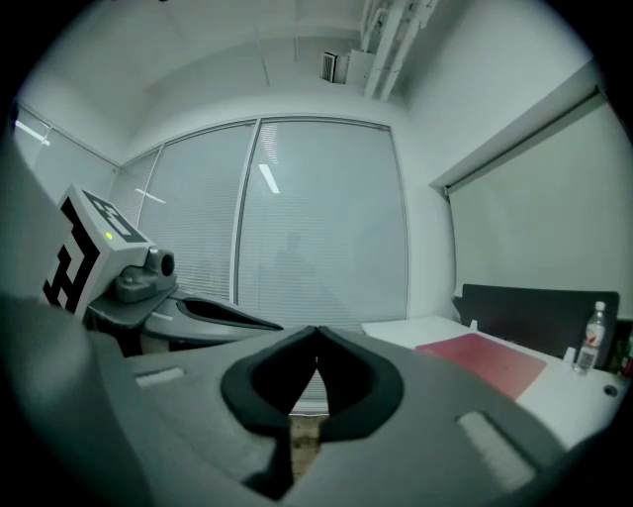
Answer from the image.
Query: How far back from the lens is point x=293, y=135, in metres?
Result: 1.055 m
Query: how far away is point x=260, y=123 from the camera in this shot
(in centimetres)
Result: 105.2 cm
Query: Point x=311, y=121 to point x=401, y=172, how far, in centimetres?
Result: 89.8 cm
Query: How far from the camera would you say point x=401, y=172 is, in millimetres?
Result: 1017 mm
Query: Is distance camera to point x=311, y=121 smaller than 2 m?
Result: Yes
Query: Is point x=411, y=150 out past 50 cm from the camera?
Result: Yes
